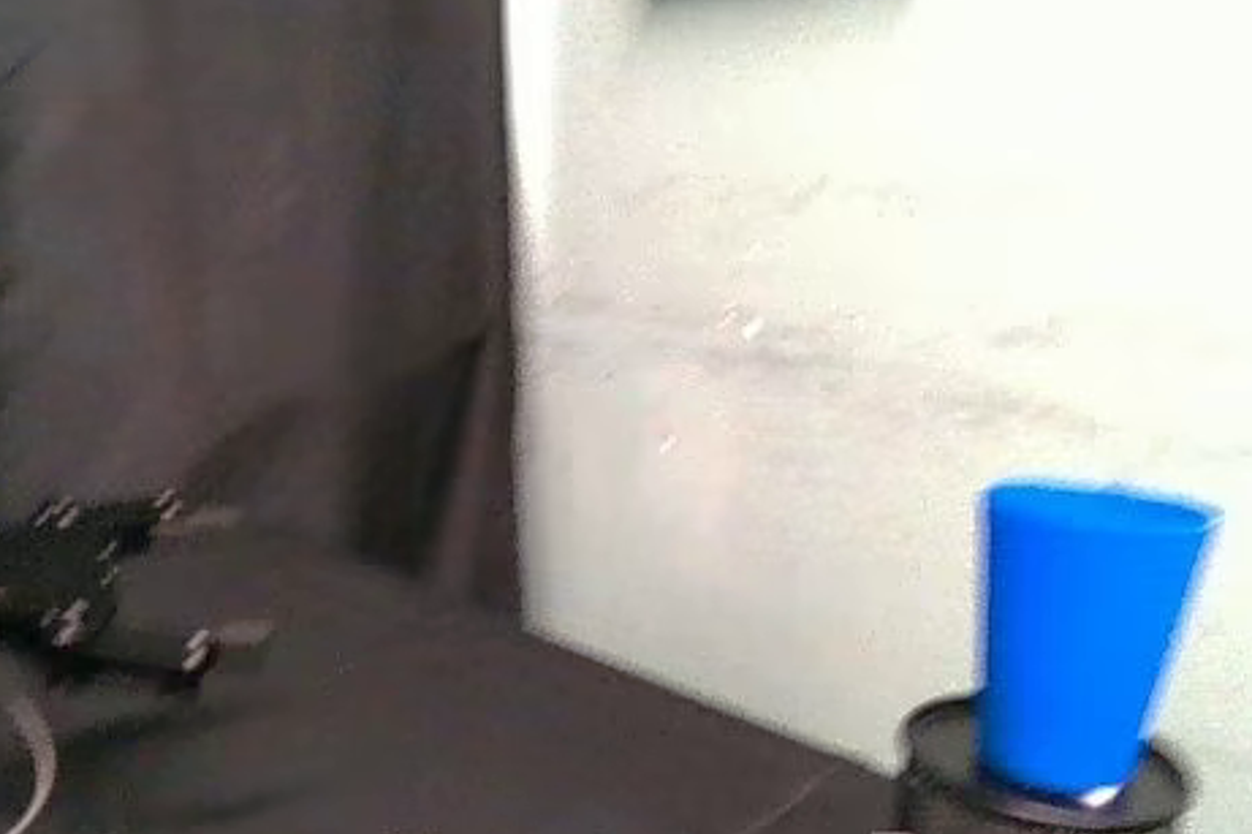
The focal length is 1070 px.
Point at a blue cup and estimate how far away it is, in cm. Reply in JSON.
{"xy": [1090, 563], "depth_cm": 28.6}
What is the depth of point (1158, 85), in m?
0.624
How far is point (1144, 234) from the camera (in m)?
0.642
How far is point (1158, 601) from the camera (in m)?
0.286
